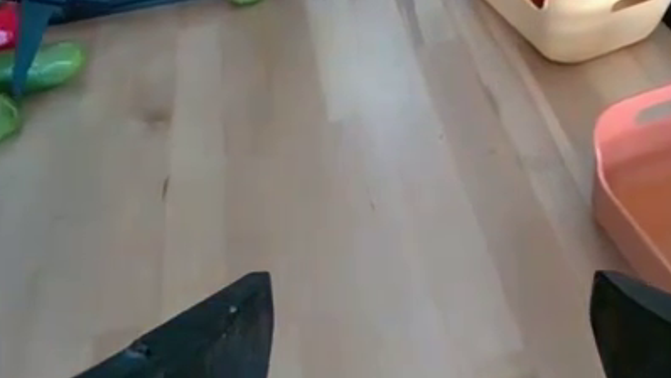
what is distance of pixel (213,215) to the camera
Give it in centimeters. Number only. 43.7
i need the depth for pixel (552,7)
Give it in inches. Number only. 17.3
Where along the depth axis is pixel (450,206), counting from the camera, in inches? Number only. 15.9
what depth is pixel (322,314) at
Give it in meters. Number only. 0.364
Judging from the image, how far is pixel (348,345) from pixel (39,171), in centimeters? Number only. 33.0
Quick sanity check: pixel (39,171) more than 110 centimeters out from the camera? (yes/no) no
